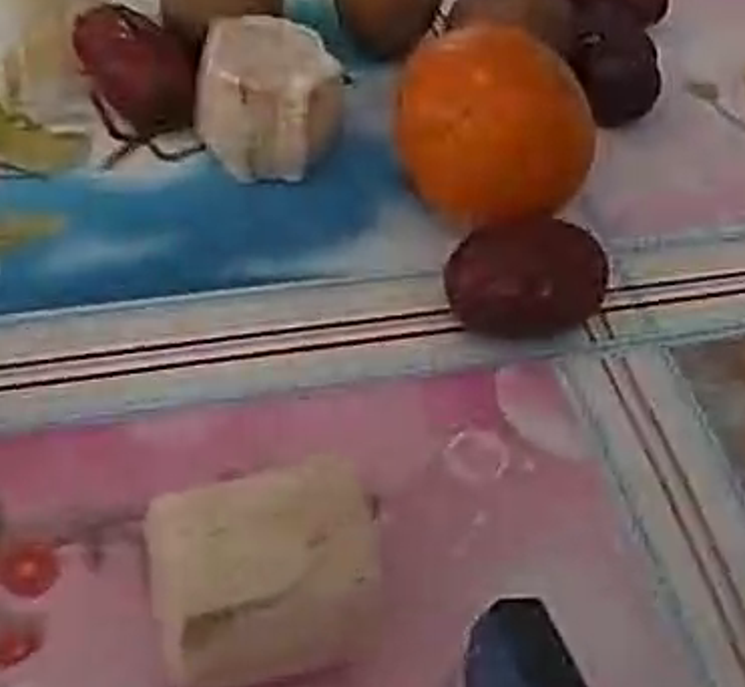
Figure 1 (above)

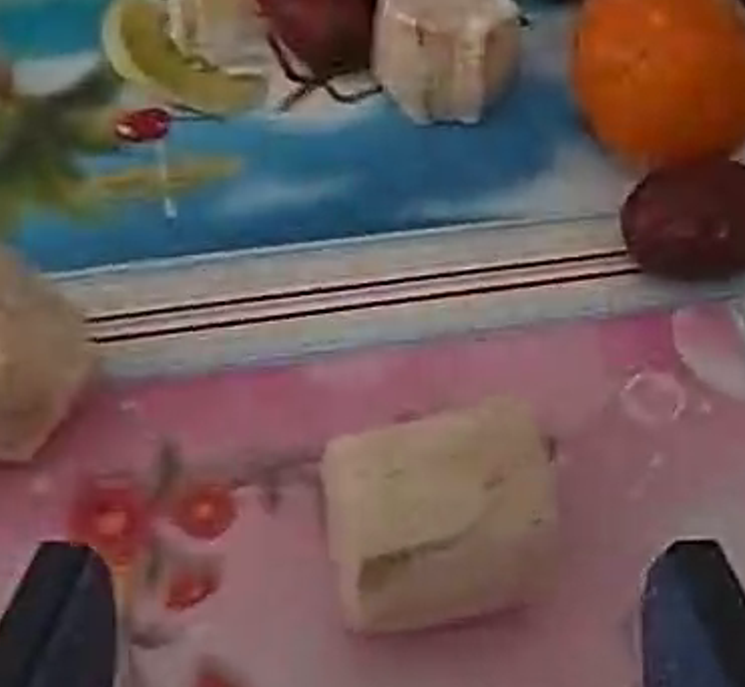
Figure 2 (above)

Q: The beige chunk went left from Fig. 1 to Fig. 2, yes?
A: No.
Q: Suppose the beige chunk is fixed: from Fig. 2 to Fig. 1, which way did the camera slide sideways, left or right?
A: Right.
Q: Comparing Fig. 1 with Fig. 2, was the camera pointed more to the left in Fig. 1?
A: No.
